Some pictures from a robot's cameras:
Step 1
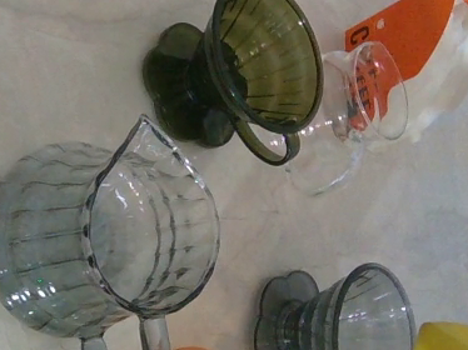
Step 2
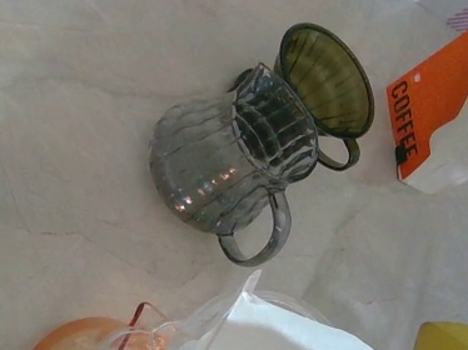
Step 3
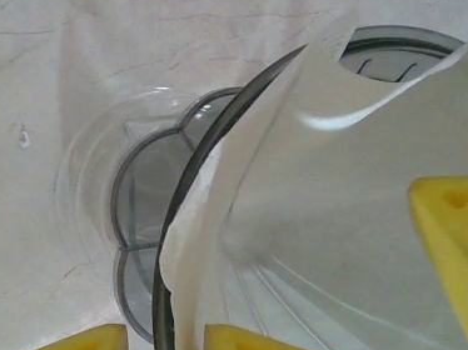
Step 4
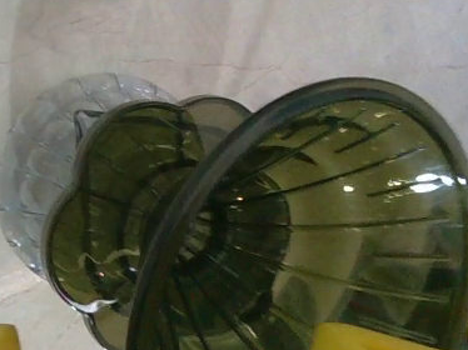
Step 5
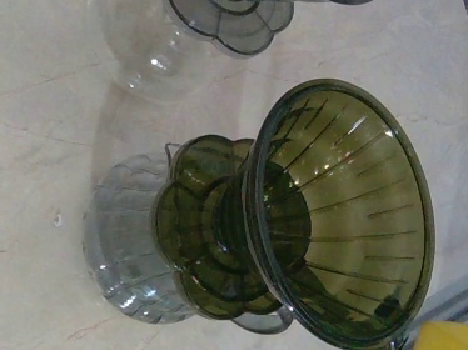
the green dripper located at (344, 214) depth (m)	0.25
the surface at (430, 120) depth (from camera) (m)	0.57
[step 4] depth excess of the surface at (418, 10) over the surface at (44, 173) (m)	0.18
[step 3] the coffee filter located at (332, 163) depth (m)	0.13
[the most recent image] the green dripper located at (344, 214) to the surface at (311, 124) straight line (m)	0.05
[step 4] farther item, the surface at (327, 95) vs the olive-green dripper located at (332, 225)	olive-green dripper located at (332, 225)
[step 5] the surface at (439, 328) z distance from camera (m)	0.09
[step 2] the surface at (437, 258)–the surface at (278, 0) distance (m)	0.33
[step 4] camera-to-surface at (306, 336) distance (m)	0.16
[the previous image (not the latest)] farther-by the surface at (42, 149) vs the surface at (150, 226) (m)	0.04
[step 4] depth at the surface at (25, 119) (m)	0.22
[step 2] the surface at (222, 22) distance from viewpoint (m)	0.48
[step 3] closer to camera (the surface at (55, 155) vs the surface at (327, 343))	surface at (327, 343)
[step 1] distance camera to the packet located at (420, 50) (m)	0.47
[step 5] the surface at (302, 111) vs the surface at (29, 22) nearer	surface at (302, 111)
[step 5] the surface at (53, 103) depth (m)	0.31
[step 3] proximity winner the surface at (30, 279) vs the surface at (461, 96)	surface at (461, 96)
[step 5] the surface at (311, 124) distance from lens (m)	0.22
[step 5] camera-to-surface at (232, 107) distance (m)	0.40
